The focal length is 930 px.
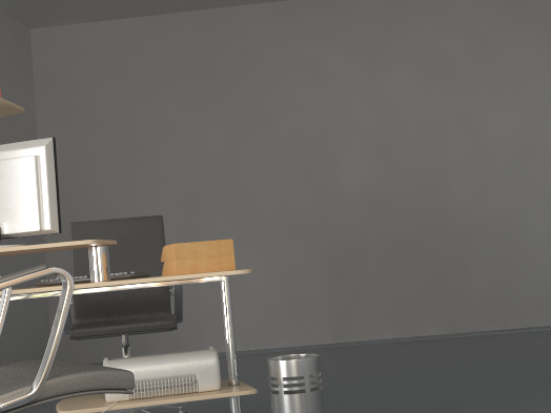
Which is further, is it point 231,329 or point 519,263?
point 519,263

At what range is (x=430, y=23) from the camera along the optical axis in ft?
26.0

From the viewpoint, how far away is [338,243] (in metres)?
7.89

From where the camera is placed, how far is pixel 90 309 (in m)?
4.69

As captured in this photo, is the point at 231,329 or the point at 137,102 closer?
the point at 231,329

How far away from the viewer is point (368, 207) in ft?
25.9

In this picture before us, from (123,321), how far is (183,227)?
3744 millimetres

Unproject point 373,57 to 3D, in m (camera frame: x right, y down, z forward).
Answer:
(0.84, -1.28, 7.95)

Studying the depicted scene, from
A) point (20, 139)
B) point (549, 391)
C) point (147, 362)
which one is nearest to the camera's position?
point (147, 362)

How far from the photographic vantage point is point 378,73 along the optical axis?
793 cm

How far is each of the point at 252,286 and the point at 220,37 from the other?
2171 mm

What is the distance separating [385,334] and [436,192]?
4.14ft

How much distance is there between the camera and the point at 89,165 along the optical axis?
26.5ft

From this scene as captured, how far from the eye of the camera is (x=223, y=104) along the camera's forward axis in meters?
8.03

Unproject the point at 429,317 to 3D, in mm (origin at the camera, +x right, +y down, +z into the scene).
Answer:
(1277, 922, 7795)

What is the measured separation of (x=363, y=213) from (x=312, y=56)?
4.66ft

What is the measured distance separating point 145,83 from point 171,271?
4834 millimetres

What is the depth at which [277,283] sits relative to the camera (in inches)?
311

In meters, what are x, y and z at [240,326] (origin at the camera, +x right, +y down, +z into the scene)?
(-0.30, 1.01, 7.91)

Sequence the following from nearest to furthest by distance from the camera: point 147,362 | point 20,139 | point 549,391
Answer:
1. point 147,362
2. point 549,391
3. point 20,139

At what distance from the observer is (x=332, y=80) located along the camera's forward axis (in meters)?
7.96

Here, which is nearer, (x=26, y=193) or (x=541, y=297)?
(x=26, y=193)

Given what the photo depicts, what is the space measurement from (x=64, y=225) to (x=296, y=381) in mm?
4874
